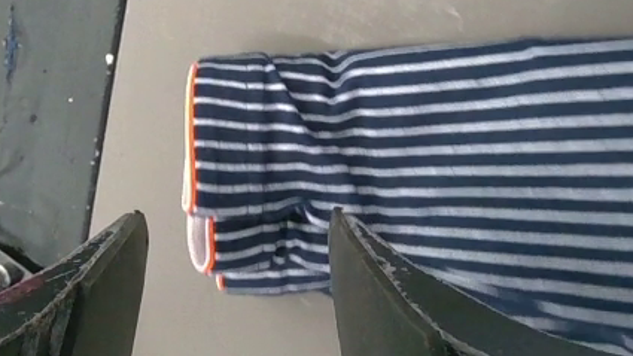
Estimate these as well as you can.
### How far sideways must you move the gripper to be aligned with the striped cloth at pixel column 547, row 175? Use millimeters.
right: 85 millimeters

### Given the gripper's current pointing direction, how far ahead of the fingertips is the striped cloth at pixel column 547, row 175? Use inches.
0.7 inches

